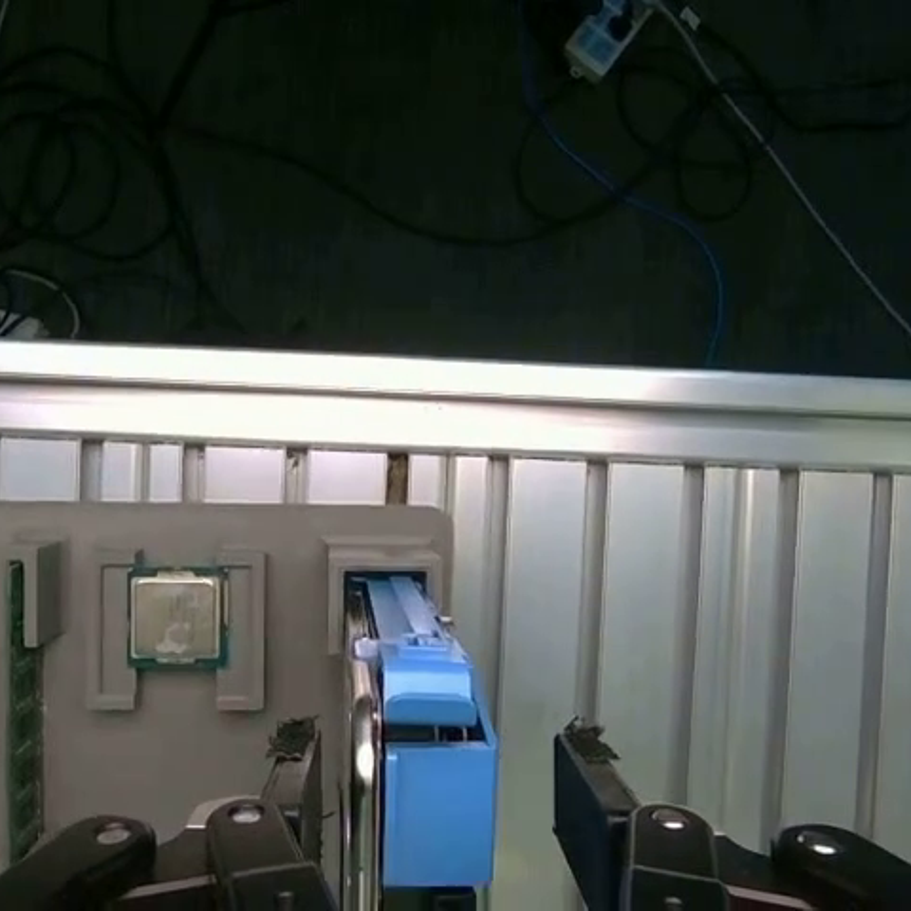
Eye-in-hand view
- the square chip at (177, 617) width: 3.4 cm.
- the square chip at (177, 617) depth from viewpoint: 27.2 cm.
